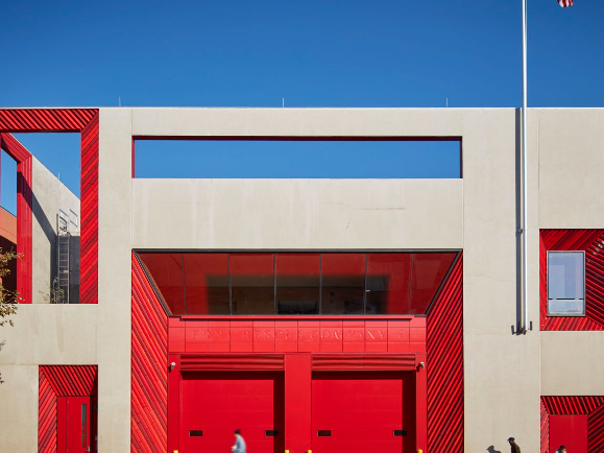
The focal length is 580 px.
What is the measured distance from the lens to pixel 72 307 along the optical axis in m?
19.8

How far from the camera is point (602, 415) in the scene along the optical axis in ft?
64.9

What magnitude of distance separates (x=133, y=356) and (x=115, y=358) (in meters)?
0.58

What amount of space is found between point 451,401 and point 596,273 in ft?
22.3

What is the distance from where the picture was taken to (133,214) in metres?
20.1

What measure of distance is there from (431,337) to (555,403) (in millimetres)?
4750

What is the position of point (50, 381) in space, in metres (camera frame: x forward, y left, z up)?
(19.92, 8.67, -5.34)

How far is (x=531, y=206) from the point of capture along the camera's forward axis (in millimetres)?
20121

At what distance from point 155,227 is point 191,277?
2.13m

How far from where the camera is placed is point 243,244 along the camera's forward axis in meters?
20.0

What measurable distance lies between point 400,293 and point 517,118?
7.48 meters

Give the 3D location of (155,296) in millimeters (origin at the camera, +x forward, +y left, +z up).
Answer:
(20254, 5126, -2471)

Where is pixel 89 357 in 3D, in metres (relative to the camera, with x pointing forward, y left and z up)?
(19.71, 7.26, -4.47)

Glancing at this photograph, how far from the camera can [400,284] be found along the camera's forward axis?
20.3 metres

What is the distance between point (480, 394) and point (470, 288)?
11.8ft

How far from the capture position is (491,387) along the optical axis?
775 inches

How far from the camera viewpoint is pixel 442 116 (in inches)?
802

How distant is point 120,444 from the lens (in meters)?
19.3
